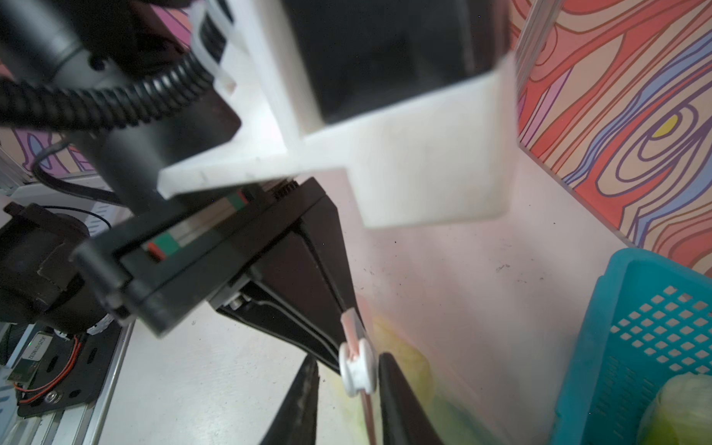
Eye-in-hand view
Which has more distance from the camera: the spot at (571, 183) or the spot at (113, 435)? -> the spot at (571, 183)
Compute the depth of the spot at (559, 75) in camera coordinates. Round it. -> 20 inches
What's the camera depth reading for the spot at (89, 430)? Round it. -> 10 inches
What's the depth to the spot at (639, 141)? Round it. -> 16 inches
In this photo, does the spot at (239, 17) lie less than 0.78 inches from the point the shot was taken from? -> no
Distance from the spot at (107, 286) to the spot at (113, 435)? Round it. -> 12 inches
